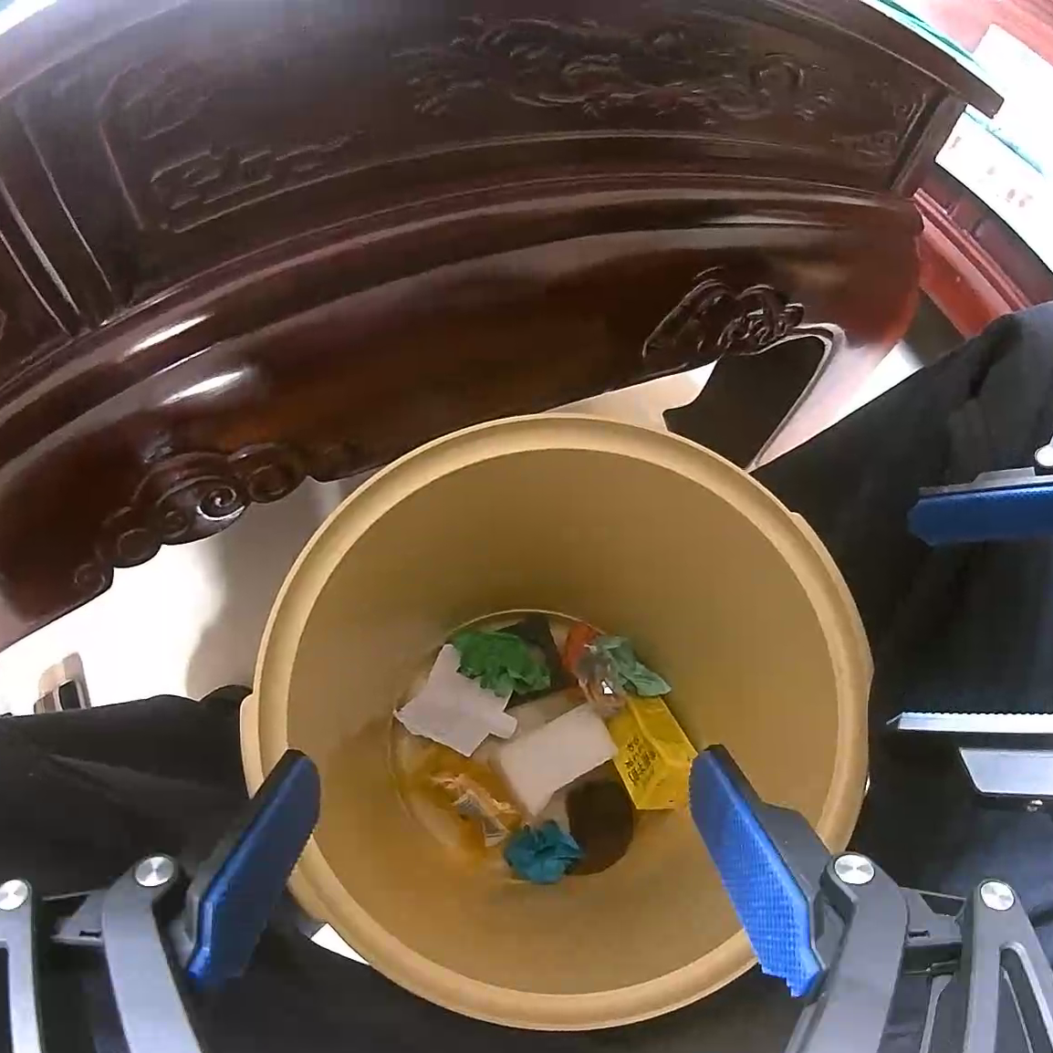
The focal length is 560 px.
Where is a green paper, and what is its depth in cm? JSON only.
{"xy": [500, 661], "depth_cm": 44.7}
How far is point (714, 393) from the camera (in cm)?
47.5
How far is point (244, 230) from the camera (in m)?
0.143
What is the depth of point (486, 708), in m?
0.438
